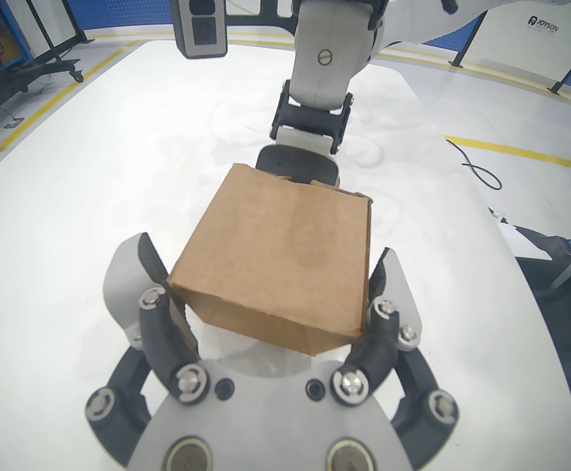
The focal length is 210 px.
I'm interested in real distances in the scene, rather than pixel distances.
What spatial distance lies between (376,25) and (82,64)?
10.234ft

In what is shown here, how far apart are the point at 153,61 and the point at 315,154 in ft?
1.544

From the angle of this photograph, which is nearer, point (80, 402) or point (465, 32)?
point (80, 402)

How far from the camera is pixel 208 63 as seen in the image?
1.327 ft

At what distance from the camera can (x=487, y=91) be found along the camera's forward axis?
1.987 metres

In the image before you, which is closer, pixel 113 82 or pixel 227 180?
pixel 227 180

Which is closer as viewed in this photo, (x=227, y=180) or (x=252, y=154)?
(x=227, y=180)

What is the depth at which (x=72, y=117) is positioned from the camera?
0.914 feet

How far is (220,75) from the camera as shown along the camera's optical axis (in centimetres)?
37.6

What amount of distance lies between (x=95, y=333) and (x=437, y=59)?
3.855 metres

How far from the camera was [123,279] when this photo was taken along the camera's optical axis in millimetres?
81

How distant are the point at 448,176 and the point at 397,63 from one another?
9.513ft

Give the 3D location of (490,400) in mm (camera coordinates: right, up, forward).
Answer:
(156, -116, 135)

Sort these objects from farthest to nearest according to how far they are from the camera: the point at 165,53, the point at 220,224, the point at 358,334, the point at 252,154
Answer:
the point at 165,53 > the point at 252,154 > the point at 220,224 > the point at 358,334

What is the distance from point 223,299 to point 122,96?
1.321 feet

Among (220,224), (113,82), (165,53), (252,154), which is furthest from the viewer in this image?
(165,53)

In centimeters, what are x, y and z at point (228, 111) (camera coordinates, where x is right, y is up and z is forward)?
(-6.5, 18.9, 31.0)

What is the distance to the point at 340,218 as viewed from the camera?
0.108 metres

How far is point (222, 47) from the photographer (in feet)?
0.499

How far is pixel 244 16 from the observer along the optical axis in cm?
15.7

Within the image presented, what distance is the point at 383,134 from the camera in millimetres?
309

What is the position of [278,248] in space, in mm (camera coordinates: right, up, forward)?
(3, -4, 96)

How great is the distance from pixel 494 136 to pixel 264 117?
7.146 ft
